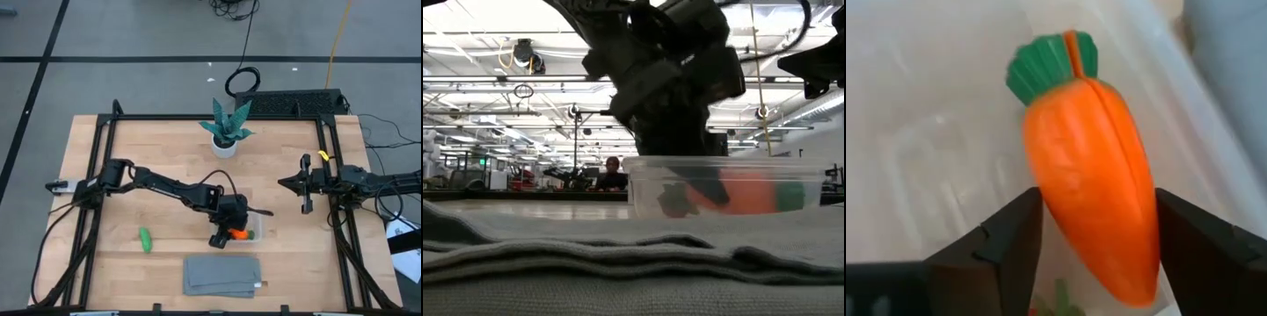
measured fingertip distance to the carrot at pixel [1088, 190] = 2.1 cm.
